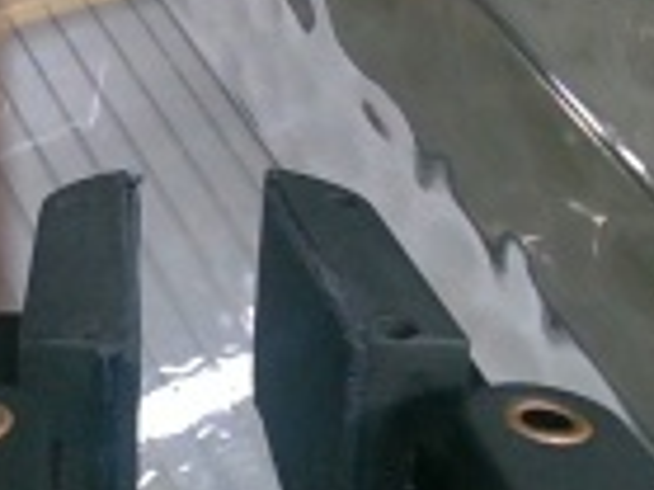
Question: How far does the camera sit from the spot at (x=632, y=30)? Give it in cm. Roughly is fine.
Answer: Its depth is about 19 cm.

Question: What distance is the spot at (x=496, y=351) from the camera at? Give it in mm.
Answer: Depth: 199 mm.

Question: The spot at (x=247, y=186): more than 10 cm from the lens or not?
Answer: Yes

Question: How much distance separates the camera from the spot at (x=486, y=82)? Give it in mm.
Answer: Its depth is about 176 mm.

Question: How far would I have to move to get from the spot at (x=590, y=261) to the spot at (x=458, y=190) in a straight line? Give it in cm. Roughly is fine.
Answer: The distance is about 3 cm.

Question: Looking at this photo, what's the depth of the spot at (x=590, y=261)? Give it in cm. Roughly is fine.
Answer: I'd estimate 17 cm.

